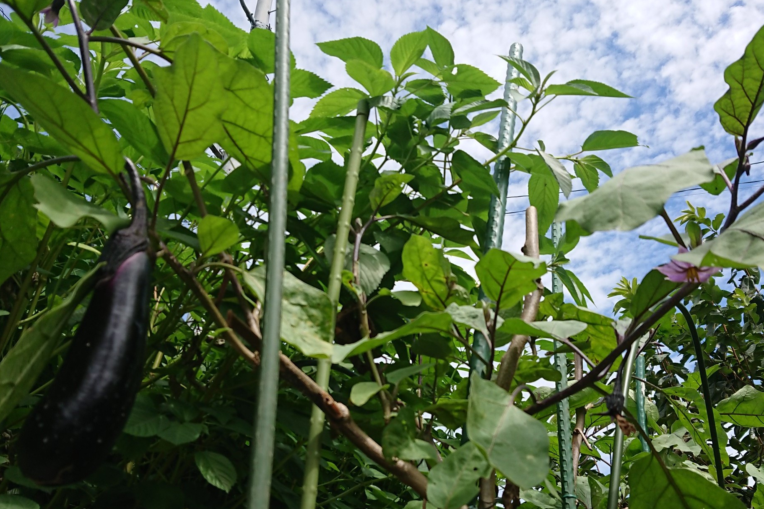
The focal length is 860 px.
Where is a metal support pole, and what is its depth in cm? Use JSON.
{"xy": [498, 202], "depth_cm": 90.0}
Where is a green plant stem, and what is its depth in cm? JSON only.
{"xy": [705, 391], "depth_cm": 88.0}
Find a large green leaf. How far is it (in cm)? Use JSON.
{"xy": [15, 373], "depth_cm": 53.7}
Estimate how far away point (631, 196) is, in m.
0.525
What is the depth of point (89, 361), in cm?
48.8
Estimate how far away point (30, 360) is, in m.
0.545
